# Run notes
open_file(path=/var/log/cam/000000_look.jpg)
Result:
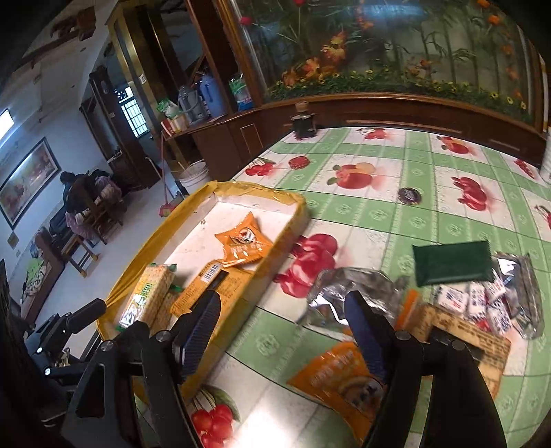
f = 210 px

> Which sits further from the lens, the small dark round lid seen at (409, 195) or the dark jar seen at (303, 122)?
dark jar
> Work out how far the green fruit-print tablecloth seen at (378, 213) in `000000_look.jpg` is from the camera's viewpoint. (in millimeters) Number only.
248
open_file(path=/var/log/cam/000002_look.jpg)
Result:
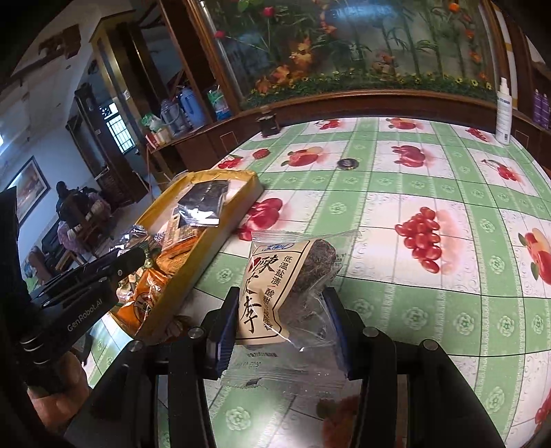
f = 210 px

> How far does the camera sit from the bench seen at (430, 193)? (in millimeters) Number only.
224
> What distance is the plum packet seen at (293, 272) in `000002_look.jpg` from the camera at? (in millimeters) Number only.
104
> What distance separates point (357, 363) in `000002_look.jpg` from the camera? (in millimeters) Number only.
64
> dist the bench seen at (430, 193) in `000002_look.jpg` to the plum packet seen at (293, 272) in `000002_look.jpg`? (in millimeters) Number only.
238
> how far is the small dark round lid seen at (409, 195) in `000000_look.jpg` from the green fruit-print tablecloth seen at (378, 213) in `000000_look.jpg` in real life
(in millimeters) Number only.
60
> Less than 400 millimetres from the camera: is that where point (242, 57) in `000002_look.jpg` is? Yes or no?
No
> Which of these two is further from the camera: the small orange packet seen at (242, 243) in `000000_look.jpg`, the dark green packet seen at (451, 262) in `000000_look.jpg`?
small orange packet
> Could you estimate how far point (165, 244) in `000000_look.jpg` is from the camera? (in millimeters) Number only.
290
